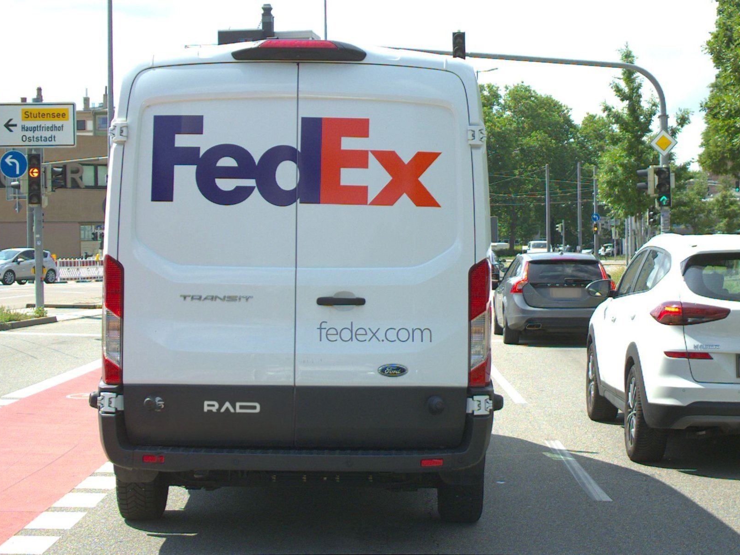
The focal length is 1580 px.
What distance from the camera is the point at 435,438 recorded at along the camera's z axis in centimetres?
758

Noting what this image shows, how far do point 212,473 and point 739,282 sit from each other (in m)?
4.54

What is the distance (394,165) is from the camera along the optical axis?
25.1 ft

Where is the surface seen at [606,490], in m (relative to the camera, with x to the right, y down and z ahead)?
(1.52, 1.36, 10.15)

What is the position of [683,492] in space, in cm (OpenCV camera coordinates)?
(200, 136, 1013)

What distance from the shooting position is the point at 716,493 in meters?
10.1

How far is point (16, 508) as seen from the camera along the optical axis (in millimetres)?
9126

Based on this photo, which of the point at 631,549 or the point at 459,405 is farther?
the point at 631,549

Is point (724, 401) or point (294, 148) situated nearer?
point (294, 148)

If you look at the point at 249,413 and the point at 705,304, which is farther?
the point at 705,304

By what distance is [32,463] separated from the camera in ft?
35.9

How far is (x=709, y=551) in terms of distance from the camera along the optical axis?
8.10 meters

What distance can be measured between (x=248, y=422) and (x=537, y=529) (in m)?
1.98

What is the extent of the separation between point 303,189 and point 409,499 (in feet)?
6.53

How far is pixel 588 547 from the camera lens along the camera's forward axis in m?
8.20

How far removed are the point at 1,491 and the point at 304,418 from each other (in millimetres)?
3033

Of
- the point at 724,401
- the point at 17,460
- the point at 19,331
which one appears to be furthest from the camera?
the point at 19,331

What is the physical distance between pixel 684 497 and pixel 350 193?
3564 mm

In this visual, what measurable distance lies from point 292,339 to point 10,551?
180cm

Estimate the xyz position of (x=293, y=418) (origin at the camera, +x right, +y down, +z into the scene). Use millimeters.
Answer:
(-366, 672, 7586)

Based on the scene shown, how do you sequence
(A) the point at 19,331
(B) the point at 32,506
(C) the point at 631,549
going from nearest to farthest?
(C) the point at 631,549 < (B) the point at 32,506 < (A) the point at 19,331

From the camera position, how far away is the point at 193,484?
27.3 feet

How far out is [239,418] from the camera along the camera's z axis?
7.67 m
